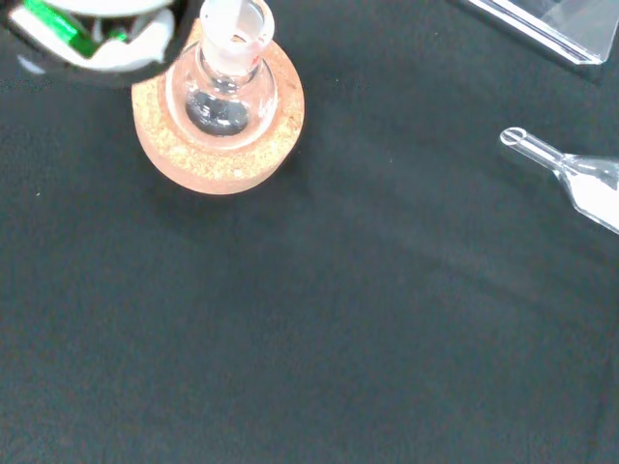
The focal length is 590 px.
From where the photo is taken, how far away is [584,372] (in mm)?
332

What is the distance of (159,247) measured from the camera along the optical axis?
0.282 metres

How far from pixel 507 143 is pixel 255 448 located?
0.216 metres

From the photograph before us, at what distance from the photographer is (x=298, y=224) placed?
0.303m

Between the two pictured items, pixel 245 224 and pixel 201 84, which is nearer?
pixel 201 84

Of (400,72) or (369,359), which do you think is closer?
(369,359)

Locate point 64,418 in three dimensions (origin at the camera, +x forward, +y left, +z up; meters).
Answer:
(0.260, 0.108, -0.081)

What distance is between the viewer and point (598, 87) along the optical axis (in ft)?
1.208

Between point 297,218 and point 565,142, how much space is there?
0.567 ft

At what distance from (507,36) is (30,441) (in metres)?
0.331

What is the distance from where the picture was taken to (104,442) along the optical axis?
26.2cm

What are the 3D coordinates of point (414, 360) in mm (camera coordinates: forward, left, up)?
(307, -53, -66)

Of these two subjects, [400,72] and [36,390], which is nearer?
[36,390]

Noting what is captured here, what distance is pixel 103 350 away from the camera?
26.8cm

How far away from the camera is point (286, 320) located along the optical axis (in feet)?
0.960

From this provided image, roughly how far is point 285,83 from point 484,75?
5.16 inches

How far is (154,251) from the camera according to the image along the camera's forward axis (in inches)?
11.08

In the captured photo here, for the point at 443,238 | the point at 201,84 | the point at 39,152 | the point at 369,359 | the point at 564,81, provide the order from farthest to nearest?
the point at 564,81 → the point at 443,238 → the point at 369,359 → the point at 39,152 → the point at 201,84

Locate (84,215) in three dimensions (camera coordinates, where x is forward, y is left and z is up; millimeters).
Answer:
(276, 106, 8)

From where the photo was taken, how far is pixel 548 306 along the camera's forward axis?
1.091ft

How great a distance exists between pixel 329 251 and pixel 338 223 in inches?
0.62

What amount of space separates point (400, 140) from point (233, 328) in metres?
0.137

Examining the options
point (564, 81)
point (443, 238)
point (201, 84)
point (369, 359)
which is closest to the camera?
point (201, 84)
